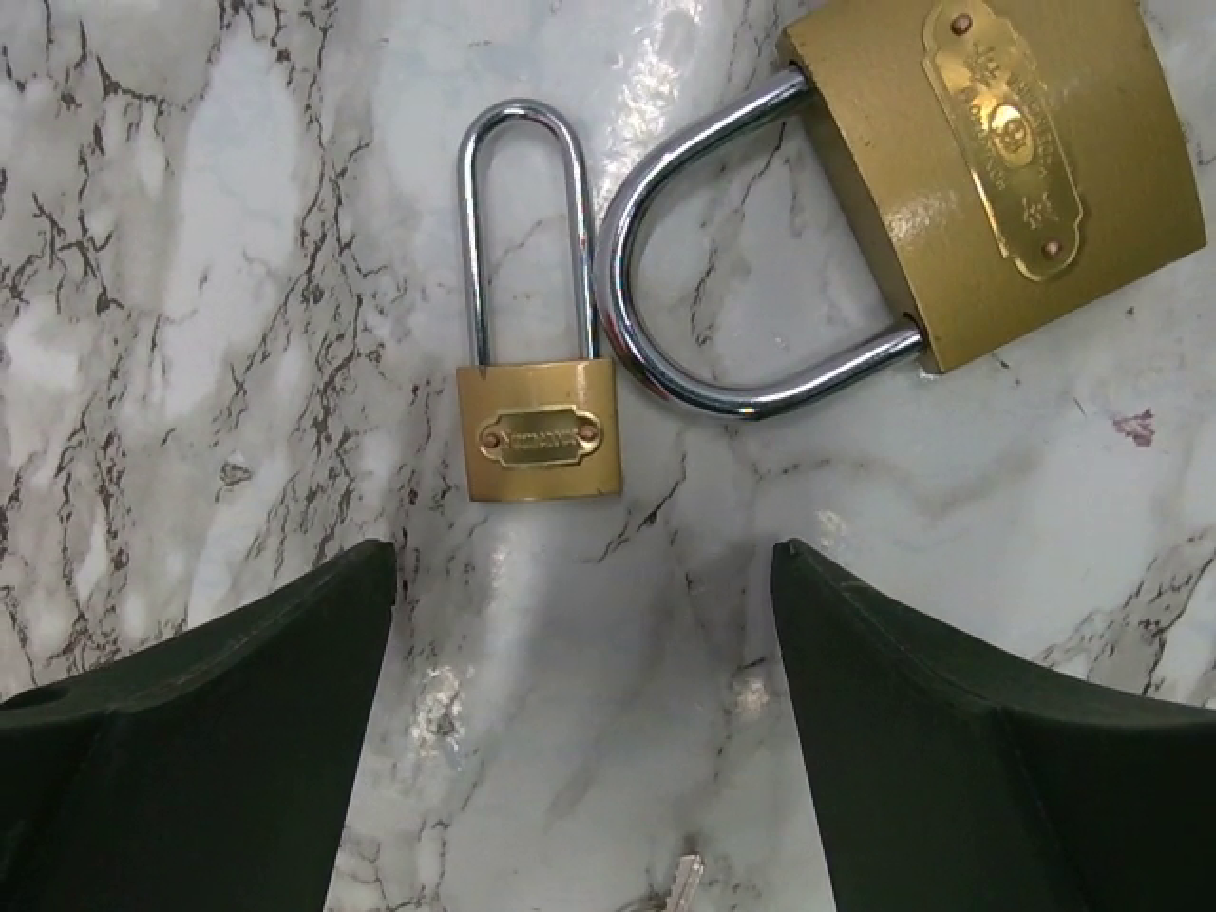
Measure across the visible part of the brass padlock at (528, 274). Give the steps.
Actual size: about 7.5 cm
Edge pixels: (516, 101), (544, 497)
Size in pixels = sqrt((544 - 516)^2 + (497 - 101)^2) = 397 px
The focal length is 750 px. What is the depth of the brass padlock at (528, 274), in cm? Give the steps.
Depth = focal length * actual size / size in pixels = 750 * 7.5 / 397 = 14.2 cm
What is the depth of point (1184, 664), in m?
0.153
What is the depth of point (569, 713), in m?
0.161
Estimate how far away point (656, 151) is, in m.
0.133
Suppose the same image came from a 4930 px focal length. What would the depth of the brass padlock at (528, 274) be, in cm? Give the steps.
Depth = focal length * actual size / size in pixels = 4930 * 7.5 / 397 = 93.1 cm
